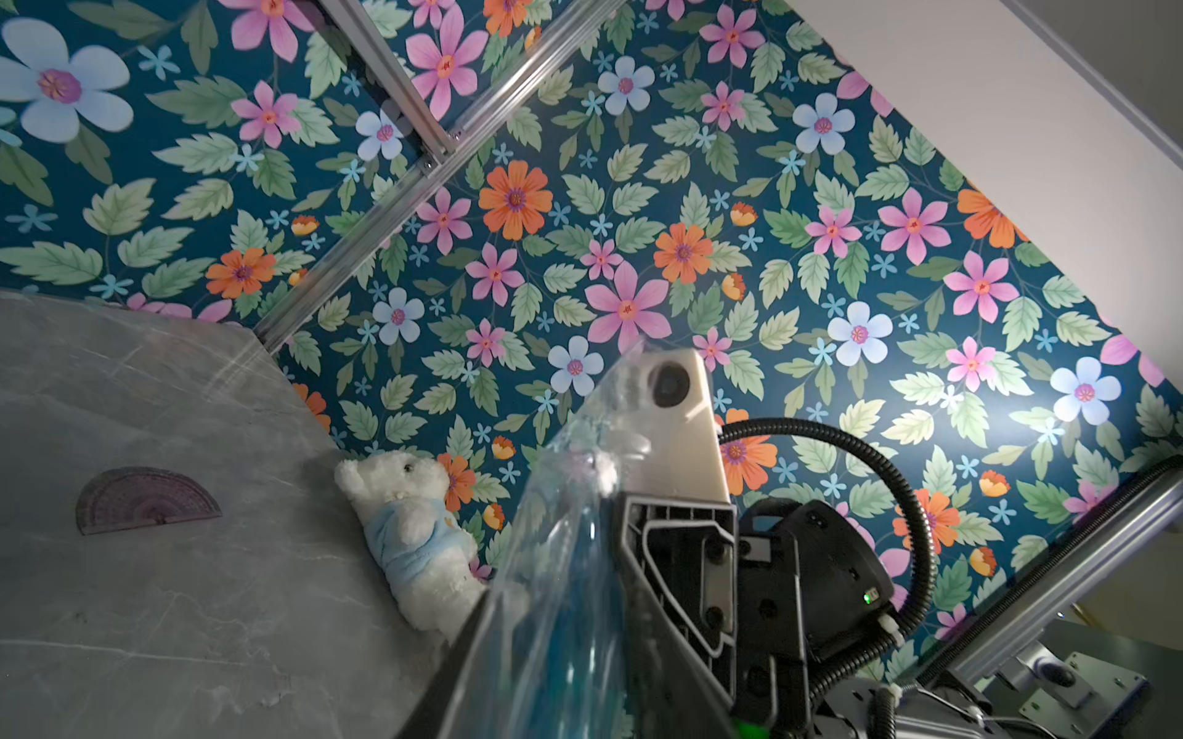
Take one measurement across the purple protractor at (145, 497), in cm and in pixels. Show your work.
Physical size ≈ 5.4 cm
Endpoints: (141, 466), (150, 526)
Apparent size = √((150 − 141)² + (526 − 466)²) = 61 px
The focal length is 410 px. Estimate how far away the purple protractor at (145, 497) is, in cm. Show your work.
Depth = focal length × physical size / apparent size = 410 × 5.4 / 61 = 36.3 cm
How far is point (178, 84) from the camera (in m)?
0.371
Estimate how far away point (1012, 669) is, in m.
0.562
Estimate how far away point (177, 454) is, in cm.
40.3
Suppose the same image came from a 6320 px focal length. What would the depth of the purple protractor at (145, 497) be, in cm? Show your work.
Depth = focal length × physical size / apparent size = 6320 × 5.4 / 61 = 559.5 cm
